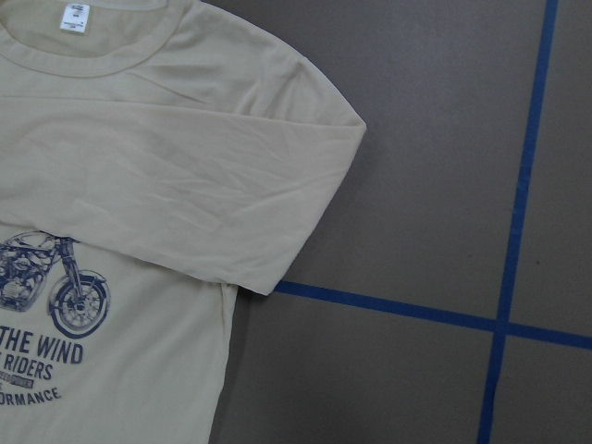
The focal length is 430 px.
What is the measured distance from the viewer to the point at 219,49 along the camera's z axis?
36.7 cm

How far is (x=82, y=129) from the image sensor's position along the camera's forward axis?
1.186ft

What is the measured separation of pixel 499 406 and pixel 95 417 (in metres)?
0.319

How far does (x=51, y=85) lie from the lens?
0.368m

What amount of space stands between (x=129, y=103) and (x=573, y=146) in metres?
0.374

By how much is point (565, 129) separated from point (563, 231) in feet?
0.282

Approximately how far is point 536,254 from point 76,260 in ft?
1.225

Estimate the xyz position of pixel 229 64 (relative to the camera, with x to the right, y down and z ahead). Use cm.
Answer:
(-5.8, -13.4, 36.6)

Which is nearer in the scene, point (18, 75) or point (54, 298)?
point (54, 298)

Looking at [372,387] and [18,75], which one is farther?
[18,75]

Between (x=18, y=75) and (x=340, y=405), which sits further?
(x=18, y=75)

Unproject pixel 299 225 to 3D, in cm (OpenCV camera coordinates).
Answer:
(0.2, 0.4, 34.3)

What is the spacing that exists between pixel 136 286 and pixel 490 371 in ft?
0.953

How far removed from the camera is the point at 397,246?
34.9cm

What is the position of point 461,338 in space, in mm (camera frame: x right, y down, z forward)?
(131, 94, 342)

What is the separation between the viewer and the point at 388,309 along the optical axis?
34.5cm

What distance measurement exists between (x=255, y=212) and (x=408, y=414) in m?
0.201

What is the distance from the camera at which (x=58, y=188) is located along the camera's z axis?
354mm

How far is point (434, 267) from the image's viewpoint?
347 mm

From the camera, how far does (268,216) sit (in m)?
0.346

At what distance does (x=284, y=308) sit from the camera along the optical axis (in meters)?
0.347
